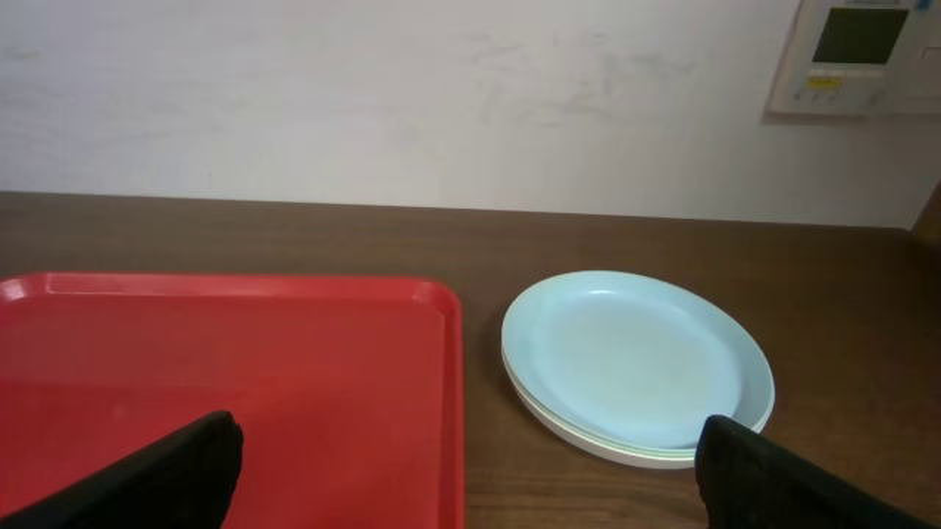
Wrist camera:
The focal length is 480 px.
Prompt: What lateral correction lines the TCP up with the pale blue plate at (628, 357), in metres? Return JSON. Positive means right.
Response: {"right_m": 0.122}

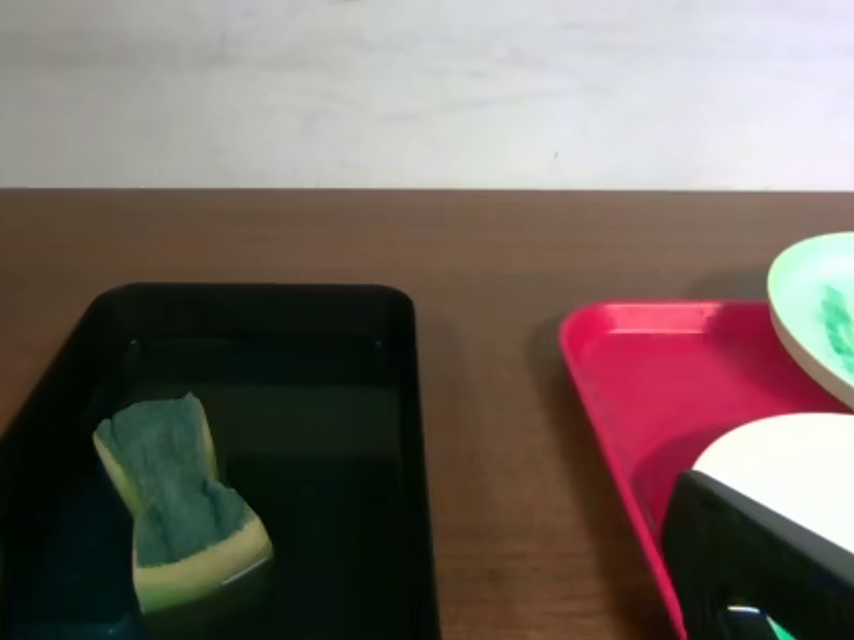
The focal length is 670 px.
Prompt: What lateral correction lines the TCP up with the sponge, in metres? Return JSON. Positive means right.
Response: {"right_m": -0.053}

